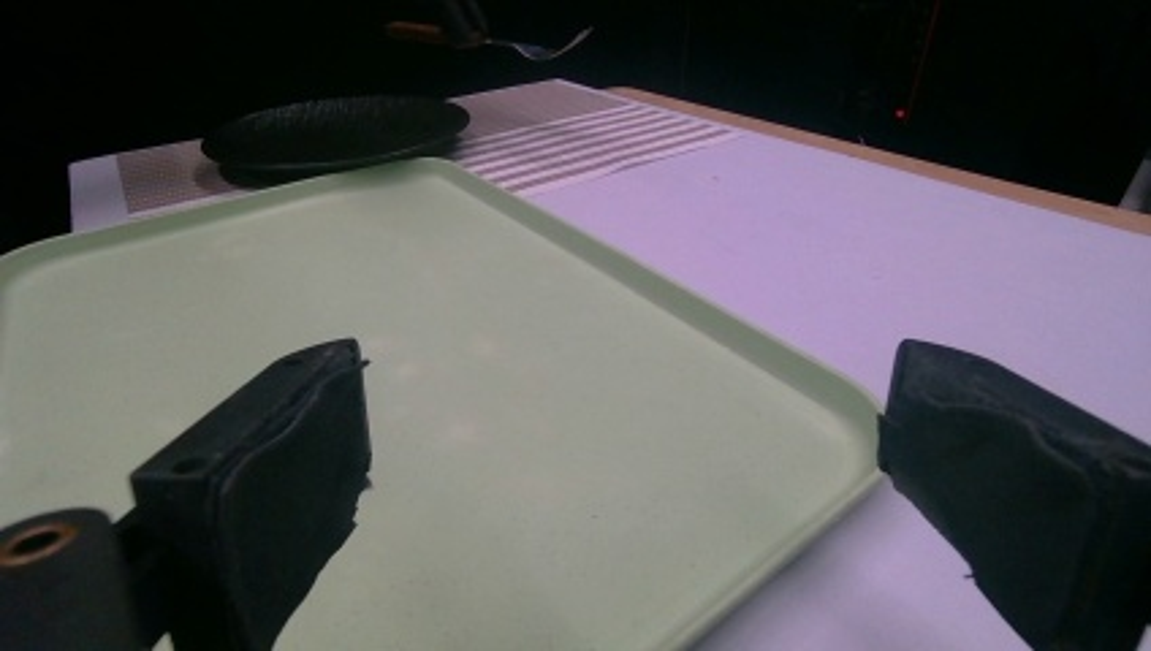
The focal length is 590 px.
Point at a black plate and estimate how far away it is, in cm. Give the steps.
Pixel: (318, 136)
Opposite edges: (208, 156), (462, 111)
Apparent span = √((462 - 208)² + (156 - 111)²) = 258 px
True span ≈ 20.3 cm
Depth = focal length · true span / apparent span = 590 · 20.3 / 258 = 46.4 cm
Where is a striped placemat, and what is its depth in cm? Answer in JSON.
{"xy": [552, 134], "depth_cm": 52.9}
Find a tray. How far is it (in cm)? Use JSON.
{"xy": [625, 451], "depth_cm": 19.9}
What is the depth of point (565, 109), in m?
0.602
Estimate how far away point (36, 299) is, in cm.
29.6
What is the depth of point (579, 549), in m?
0.168
